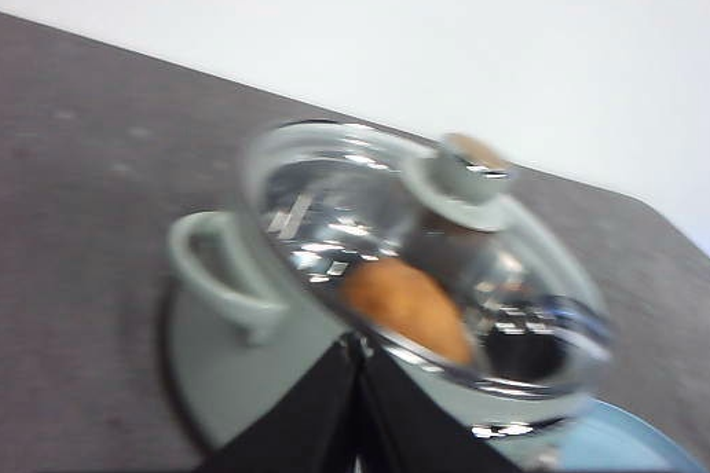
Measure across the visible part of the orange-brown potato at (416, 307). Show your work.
Physical size ≈ 8.1 cm
Edges: (349, 273), (468, 333)
Apparent size = √((468 − 349)² + (333 − 273)²) = 133 px
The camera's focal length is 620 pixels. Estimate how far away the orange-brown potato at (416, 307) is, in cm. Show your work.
Distance from the camera = focal length × physical size / apparent size = 620 × 8.1 / 133 = 37.8 cm
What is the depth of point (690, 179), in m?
1.157
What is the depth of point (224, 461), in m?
0.082
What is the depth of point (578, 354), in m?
0.357
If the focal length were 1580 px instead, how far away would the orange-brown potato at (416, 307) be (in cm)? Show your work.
Distance from the camera = focal length × physical size / apparent size = 1580 × 8.1 / 133 = 96.2 cm
